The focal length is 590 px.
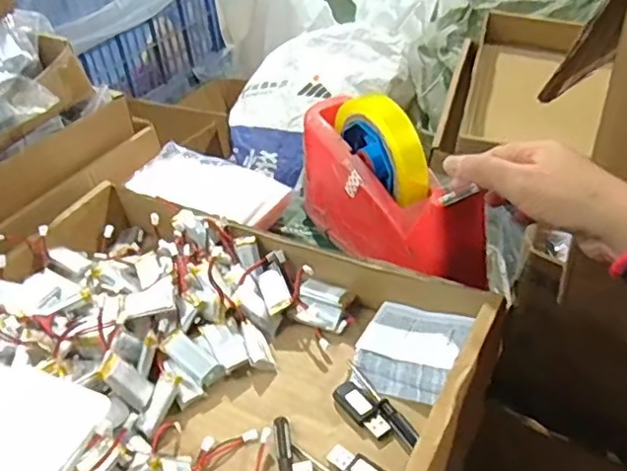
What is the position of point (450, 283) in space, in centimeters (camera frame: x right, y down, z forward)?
(9.4, 3.3, 41.4)

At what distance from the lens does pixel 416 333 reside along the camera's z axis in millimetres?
423

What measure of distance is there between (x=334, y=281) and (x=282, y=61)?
0.97 meters

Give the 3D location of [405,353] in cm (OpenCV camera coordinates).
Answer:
(6.3, 8.0, 40.9)

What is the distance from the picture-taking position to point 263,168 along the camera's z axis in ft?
3.99

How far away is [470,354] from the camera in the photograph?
0.36 m

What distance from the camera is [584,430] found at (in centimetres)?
81.5

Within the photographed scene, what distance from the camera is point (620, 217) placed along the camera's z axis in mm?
341

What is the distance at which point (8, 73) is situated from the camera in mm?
497

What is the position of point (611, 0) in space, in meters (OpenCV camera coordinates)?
(0.237, -0.187, 0.478)

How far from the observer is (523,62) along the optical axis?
111.1cm

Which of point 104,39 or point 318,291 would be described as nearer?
point 318,291

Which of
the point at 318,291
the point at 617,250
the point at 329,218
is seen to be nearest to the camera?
the point at 617,250

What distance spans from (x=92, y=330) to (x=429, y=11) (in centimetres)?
142.9

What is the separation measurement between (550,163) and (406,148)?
10.6 cm

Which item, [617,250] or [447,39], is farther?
[447,39]

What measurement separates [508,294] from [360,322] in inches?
16.35

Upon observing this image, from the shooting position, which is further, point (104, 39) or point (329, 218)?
point (104, 39)

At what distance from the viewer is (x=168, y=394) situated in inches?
15.99

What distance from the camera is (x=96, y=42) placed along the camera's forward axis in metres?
1.39

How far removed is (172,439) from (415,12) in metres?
1.44

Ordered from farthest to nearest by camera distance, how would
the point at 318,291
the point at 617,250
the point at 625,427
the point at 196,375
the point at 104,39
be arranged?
the point at 104,39 → the point at 625,427 → the point at 318,291 → the point at 196,375 → the point at 617,250

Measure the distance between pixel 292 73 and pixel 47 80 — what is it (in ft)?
2.65
